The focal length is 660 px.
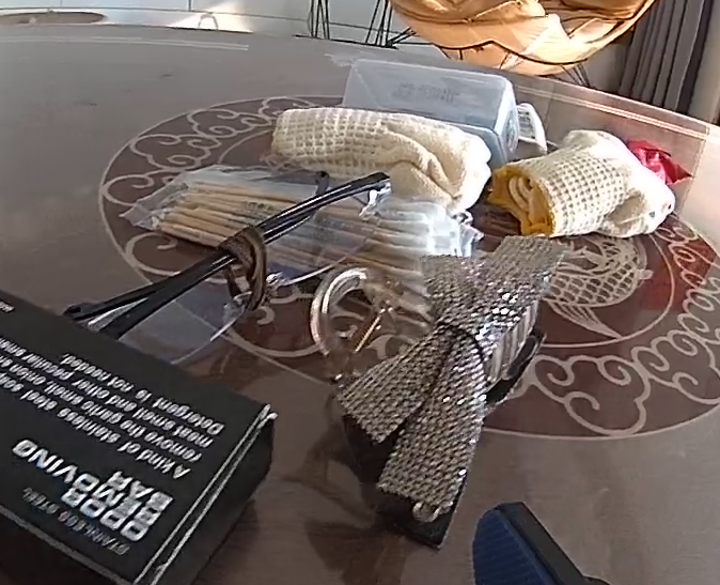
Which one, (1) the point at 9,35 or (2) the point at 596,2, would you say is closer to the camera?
(1) the point at 9,35

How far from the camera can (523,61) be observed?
1879 millimetres

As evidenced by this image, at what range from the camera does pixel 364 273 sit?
249 mm

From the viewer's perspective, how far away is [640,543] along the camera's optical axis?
191mm

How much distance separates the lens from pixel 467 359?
0.550 feet

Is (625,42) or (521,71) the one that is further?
(625,42)

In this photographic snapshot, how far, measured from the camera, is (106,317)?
0.699 feet

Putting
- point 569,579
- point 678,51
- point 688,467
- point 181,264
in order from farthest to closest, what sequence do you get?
point 678,51 → point 181,264 → point 688,467 → point 569,579

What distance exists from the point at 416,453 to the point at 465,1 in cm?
226.2

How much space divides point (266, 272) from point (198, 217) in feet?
0.222

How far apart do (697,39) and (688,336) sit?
252.2cm

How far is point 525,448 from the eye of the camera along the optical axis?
0.218m

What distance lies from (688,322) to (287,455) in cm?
23.2

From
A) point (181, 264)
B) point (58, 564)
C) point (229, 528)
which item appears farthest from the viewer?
point (181, 264)

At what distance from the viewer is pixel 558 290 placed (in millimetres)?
309

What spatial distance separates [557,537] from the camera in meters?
0.187

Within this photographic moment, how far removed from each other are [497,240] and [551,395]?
0.111 metres

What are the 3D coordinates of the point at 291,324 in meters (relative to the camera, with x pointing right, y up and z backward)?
(-0.025, -0.012, -0.241)

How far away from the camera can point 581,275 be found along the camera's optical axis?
1.071 feet

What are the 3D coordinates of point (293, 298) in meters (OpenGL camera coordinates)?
(-0.026, -0.003, -0.255)

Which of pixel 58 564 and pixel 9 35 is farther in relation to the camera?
pixel 9 35

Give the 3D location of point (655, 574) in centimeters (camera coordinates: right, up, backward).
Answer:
(9.9, -8.5, -18.1)

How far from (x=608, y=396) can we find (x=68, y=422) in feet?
0.664
